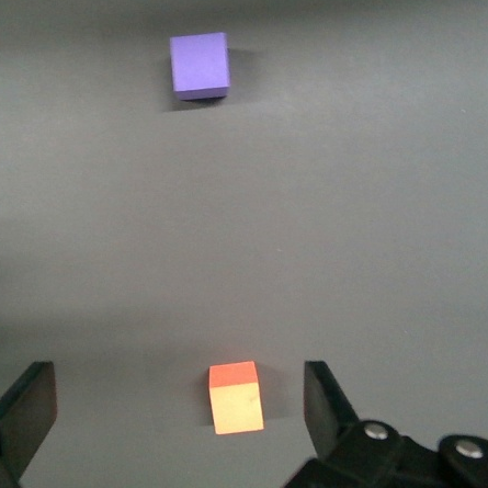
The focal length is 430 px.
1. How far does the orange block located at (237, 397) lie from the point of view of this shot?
53.1 cm.
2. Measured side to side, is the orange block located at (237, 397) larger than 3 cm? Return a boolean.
True
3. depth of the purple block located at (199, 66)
48.5 cm.
